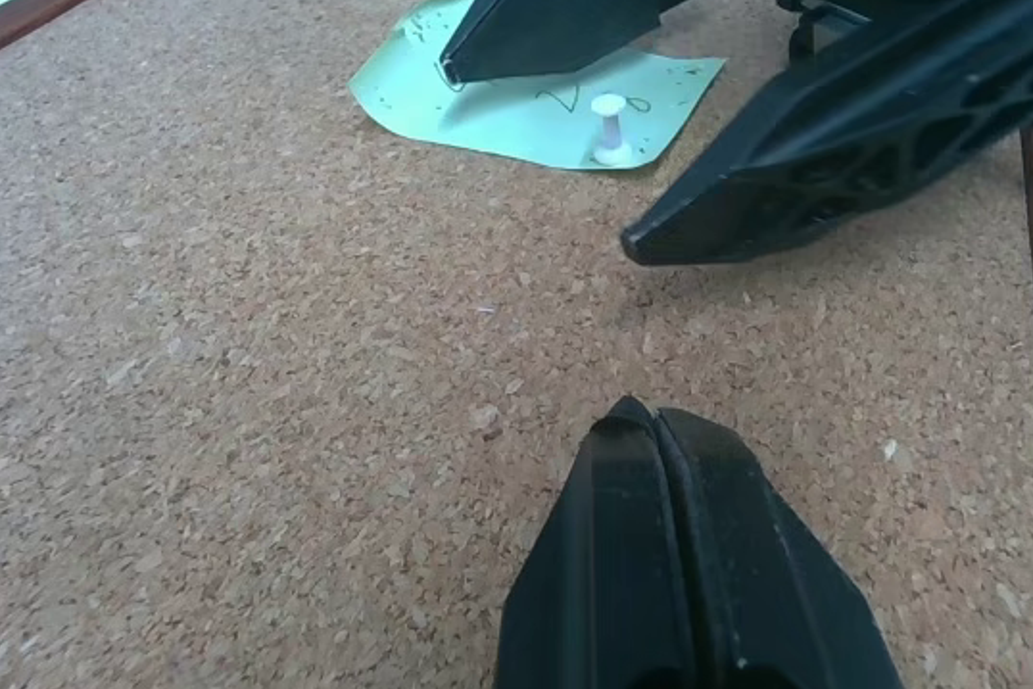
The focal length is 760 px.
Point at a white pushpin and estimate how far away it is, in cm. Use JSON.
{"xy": [615, 152], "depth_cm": 15.1}
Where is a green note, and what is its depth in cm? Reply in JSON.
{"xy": [538, 121], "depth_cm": 16.3}
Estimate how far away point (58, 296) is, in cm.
13.2
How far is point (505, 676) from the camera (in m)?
0.06
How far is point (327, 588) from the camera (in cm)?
9.4
